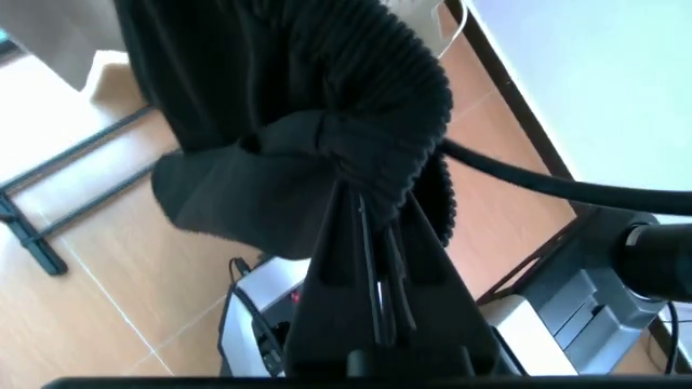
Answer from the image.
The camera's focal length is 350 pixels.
The camera is separated from the point at column 547, row 50 by 132.2cm.
From the viewpoint of this photo, the point at column 70, row 138 is 103.9cm away.
The point at column 482, row 284 sits 141.9cm from the camera.
Between the point at column 505, row 68 and the point at column 655, row 267, the object deeper in the scene is the point at column 505, row 68.
The distance between the camera and the point at column 295, row 275 comes out to 97.0cm.
